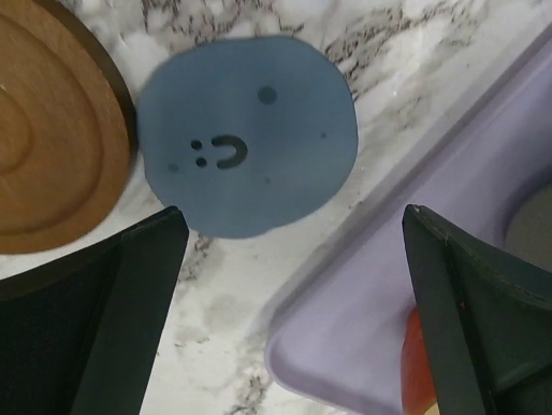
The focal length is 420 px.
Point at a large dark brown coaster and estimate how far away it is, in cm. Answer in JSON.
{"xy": [31, 157], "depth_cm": 15.2}
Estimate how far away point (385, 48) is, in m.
0.151
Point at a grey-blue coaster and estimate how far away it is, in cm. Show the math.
Position in the image: (247, 136)
Edges: (143, 154), (355, 118)
Size in pixels = √((355 − 143)² + (154 − 118)²) = 215 px
True size ≈ 8.3 cm
Distance = focal length × true size ÷ size in pixels = 420 × 8.3 ÷ 215 = 16.2 cm
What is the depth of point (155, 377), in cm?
22.9
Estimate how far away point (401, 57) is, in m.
0.153
